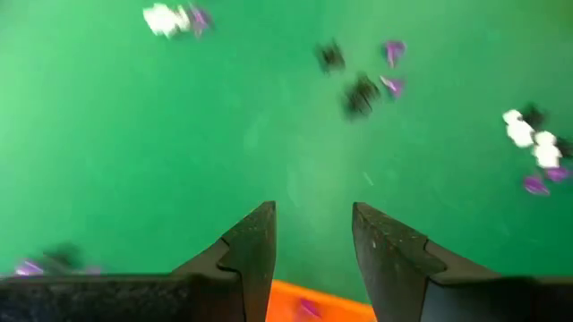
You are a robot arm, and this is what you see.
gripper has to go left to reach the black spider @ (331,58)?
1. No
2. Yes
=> 1. No
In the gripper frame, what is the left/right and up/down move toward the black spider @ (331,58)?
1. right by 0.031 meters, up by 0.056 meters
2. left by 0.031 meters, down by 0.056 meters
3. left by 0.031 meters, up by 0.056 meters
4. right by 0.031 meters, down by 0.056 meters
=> 1. right by 0.031 meters, up by 0.056 meters
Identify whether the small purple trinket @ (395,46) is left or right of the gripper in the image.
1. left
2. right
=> 2. right
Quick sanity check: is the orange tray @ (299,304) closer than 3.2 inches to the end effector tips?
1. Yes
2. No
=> 2. No
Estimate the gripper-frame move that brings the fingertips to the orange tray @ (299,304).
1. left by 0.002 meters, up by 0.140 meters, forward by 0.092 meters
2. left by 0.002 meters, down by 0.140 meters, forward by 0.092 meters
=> 2. left by 0.002 meters, down by 0.140 meters, forward by 0.092 meters
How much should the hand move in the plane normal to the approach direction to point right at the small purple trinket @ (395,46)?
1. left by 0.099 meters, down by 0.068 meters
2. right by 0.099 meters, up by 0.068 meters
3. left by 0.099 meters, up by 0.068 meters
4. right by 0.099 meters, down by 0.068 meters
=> 2. right by 0.099 meters, up by 0.068 meters
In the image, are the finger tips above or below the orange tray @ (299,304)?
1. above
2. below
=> 1. above
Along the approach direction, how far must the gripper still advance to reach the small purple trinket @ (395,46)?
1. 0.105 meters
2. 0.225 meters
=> 2. 0.225 meters
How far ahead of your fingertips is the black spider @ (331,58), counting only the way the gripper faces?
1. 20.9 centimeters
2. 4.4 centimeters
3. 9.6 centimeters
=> 1. 20.9 centimeters
